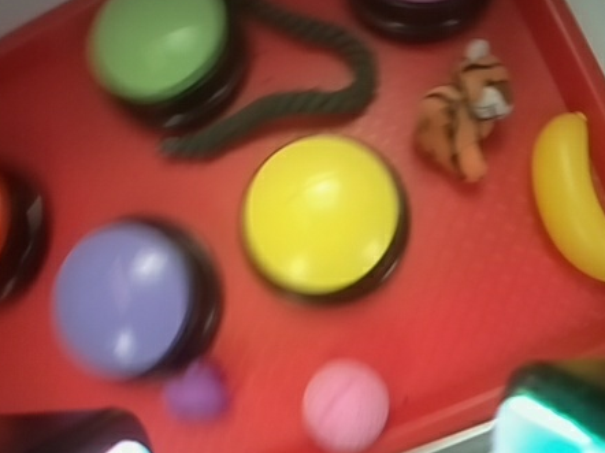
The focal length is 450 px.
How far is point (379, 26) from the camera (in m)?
0.241
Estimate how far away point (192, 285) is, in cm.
22.2
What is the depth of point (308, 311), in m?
0.243
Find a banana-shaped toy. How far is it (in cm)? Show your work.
Location: (581, 231)
Endpoints: (548, 124), (600, 280)
Size in the image = sqrt((600 - 548)**2 + (280 - 124)**2) = 164 px
Real size ~ 8.4 cm
Depth = focal length * real size / size in the image = 450 * 8.4 / 164 = 23.0 cm
